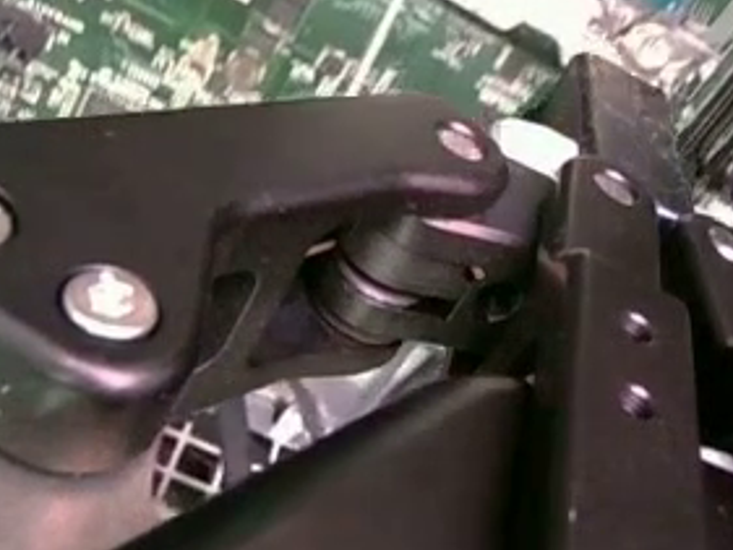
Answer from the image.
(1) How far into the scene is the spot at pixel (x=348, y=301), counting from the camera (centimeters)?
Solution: 11 centimeters.
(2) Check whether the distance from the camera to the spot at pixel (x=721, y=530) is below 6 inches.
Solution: Yes.
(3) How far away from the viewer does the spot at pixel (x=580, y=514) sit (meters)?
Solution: 0.07 meters.
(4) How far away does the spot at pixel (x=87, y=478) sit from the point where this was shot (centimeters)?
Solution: 8 centimeters.
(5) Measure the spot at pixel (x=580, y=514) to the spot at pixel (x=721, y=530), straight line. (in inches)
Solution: 1 inch.
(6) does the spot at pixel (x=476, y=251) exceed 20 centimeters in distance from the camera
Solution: No.
